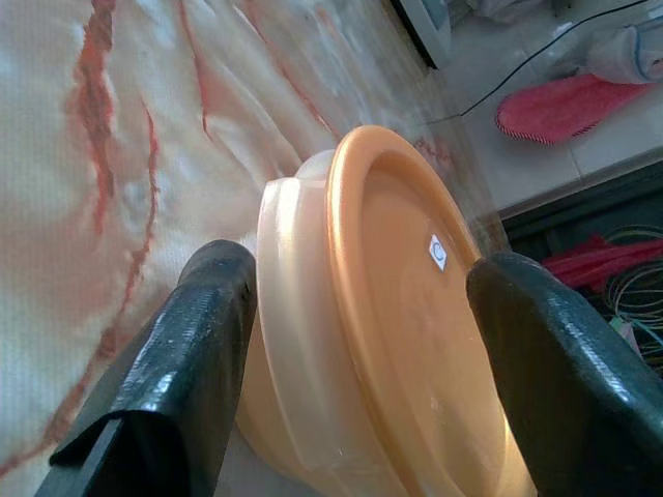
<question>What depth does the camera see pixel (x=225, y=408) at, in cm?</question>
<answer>Around 7.9 cm</answer>
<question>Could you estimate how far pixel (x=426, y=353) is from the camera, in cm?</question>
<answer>Around 13.3 cm</answer>
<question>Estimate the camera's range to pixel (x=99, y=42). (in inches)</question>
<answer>Around 5.0 in</answer>
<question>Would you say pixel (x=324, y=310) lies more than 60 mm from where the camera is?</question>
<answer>Yes</answer>
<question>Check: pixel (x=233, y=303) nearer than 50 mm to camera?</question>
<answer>No</answer>
